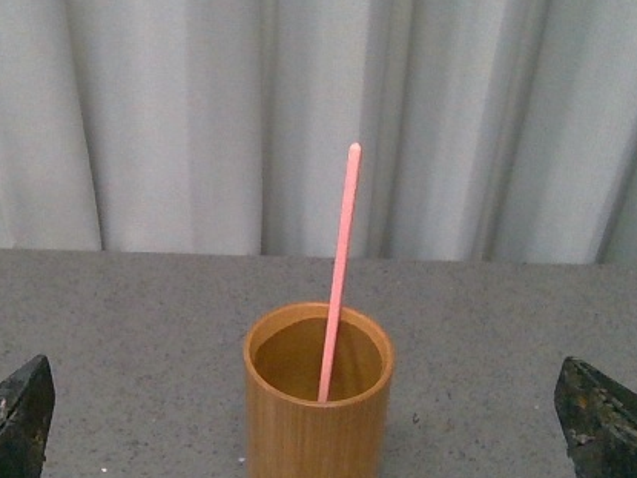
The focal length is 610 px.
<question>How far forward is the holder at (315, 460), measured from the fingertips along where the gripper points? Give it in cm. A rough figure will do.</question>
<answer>approx. 14 cm</answer>
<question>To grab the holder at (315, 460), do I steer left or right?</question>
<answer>right</answer>
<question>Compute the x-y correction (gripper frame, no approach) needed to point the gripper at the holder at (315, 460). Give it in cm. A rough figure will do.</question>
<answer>3 cm right; 19 cm down</answer>
